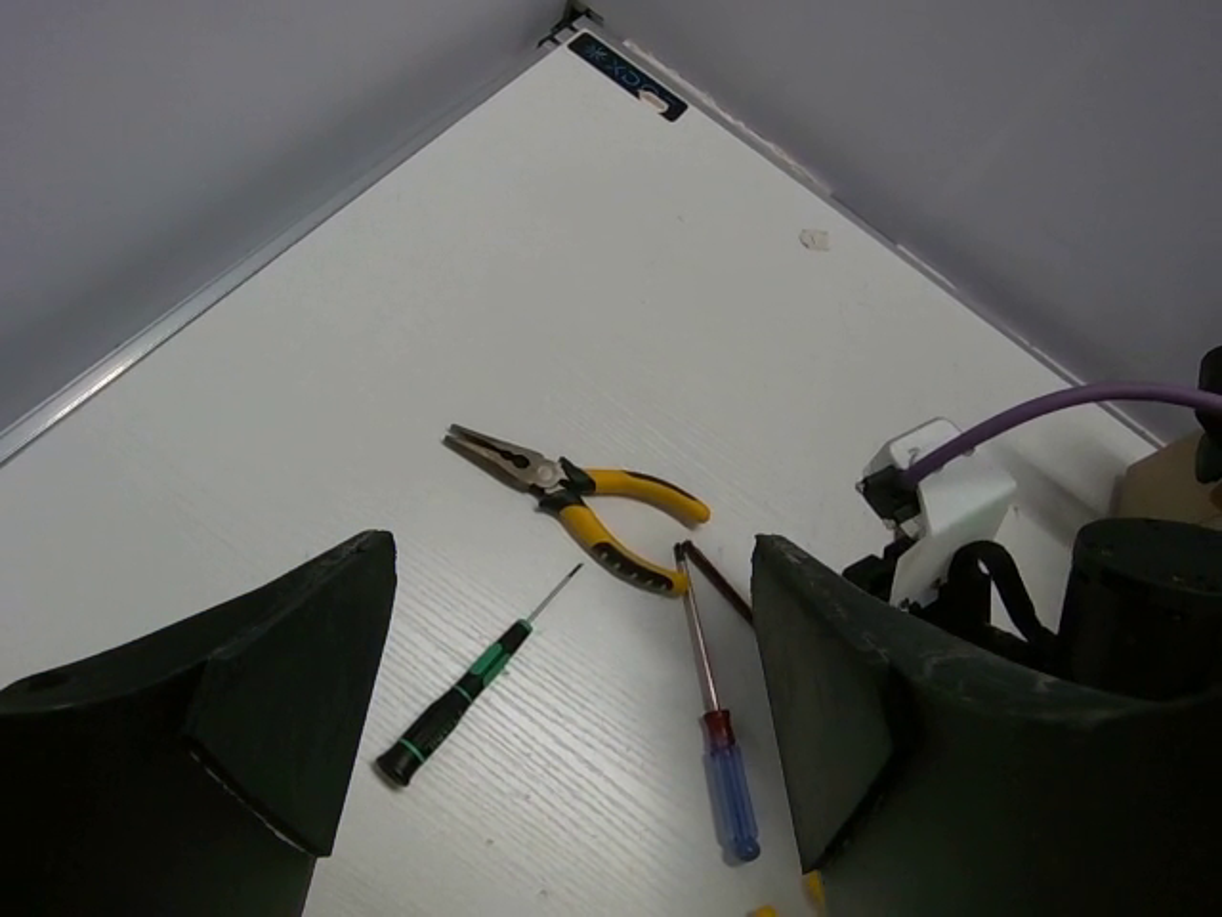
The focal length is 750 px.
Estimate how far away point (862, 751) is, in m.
0.086
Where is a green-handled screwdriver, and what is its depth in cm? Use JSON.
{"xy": [426, 734], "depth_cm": 35.2}
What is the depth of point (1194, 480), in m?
0.511
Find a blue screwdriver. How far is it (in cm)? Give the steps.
Pixel: (722, 759)
Opposite edges: (678, 545), (744, 861)
Span in the image = √((744 - 678)² + (861 - 545)²) = 323 px
Real span ≈ 17.1 cm
Distance from the camera = focal length × real span / span in the image = 750 × 17.1 / 323 = 39.7 cm
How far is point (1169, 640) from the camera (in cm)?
23.4
